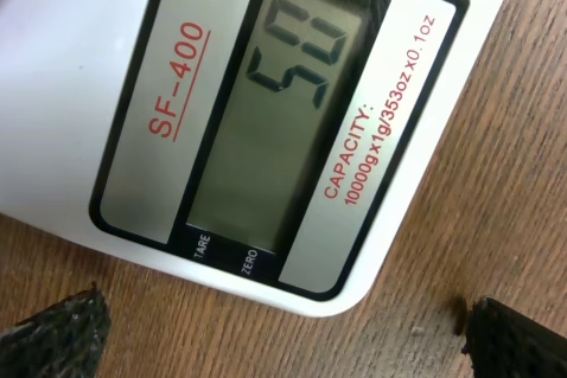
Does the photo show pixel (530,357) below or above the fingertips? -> Below
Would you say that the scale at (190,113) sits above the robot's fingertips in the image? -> Yes
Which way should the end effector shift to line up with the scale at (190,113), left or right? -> Left
